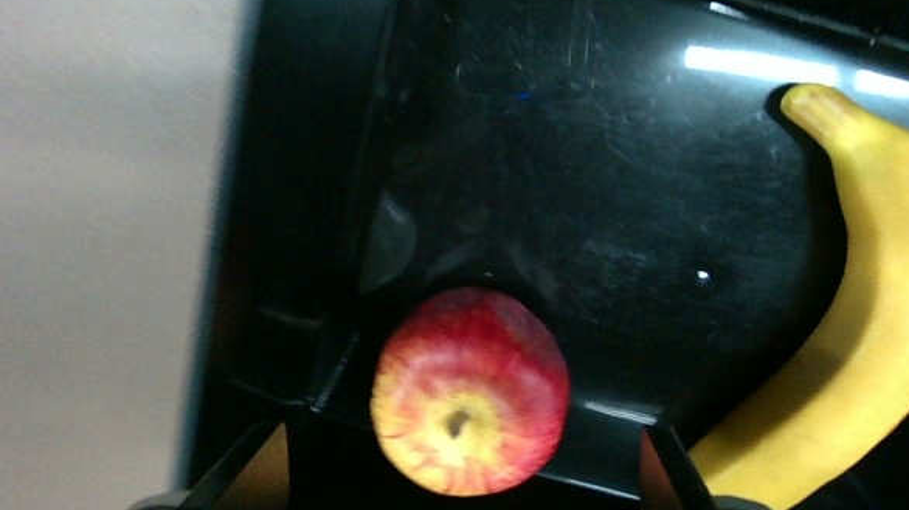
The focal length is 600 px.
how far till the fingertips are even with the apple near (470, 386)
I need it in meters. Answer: about 0.034 meters
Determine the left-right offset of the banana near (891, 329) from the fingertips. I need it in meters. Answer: right: 0.149 meters
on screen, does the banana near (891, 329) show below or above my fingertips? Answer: above
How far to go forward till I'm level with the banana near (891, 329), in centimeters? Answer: about 5.0 centimeters
